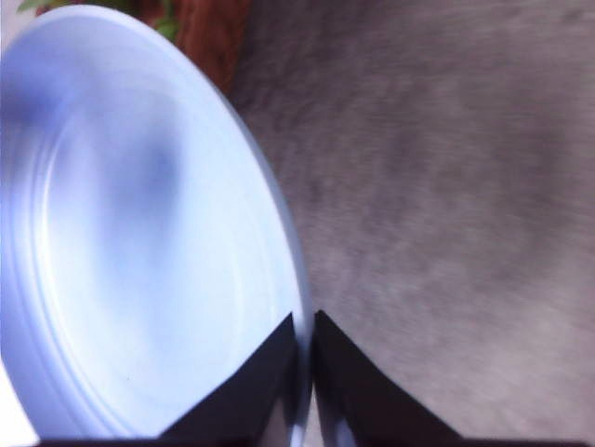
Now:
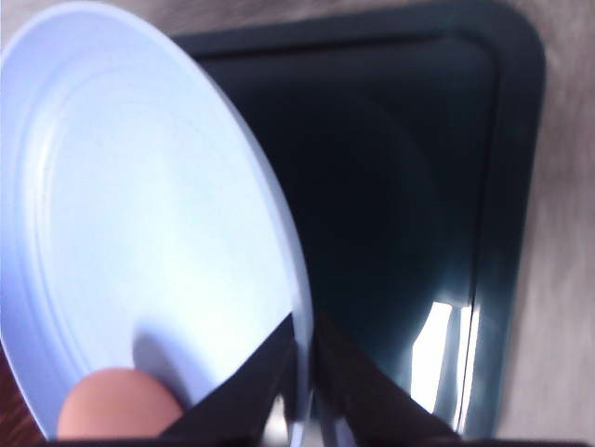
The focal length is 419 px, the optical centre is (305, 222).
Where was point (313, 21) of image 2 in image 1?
out of view
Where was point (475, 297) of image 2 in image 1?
out of view
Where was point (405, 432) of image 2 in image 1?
on the gripper
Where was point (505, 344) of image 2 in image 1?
out of view
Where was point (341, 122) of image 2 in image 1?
out of view
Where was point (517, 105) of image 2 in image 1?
out of view
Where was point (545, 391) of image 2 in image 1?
out of view
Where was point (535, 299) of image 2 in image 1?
out of view
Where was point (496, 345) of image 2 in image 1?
out of view
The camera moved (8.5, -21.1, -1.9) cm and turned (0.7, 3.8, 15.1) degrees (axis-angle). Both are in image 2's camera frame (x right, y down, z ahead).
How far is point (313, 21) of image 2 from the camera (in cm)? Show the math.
Same point in image 1: out of view, so can't triangulate
Depth by eye ≈ 15.6 cm
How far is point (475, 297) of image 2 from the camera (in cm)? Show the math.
Same point in image 1: out of view, so can't triangulate
Depth by eye ≈ 14.1 cm
